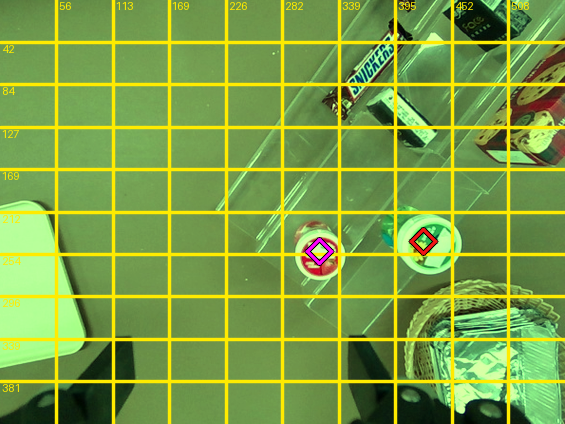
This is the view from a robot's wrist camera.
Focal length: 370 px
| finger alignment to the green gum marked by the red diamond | right: 15.3cm, up: 0.4cm |
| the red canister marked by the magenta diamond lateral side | right |
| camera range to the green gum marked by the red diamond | 33.4cm |
